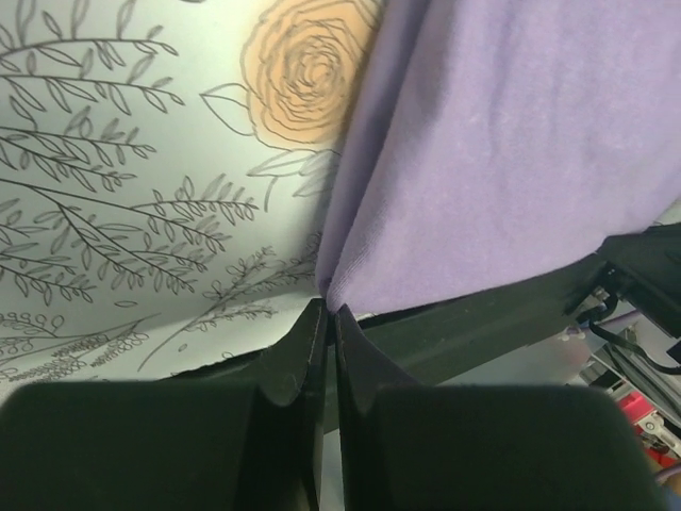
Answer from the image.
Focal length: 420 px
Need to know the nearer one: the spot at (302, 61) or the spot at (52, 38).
spot at (52, 38)
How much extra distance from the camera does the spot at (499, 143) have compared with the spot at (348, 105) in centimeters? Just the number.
2.9
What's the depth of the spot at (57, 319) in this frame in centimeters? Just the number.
11.3
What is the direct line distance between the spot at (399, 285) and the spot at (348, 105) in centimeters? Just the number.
7.8
